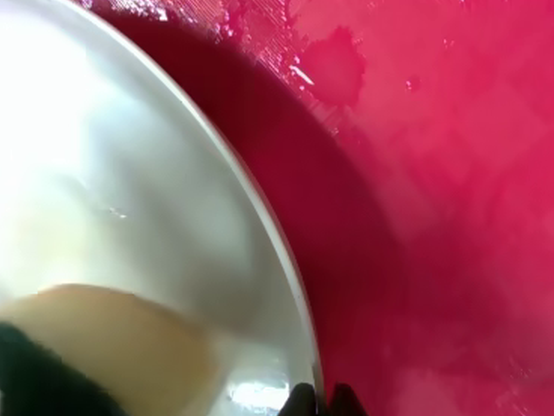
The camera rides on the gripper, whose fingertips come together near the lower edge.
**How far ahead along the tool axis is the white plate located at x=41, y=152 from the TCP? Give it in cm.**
4.4

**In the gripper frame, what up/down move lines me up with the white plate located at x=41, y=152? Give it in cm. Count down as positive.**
-3.8

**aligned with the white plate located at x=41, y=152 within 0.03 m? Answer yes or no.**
No.

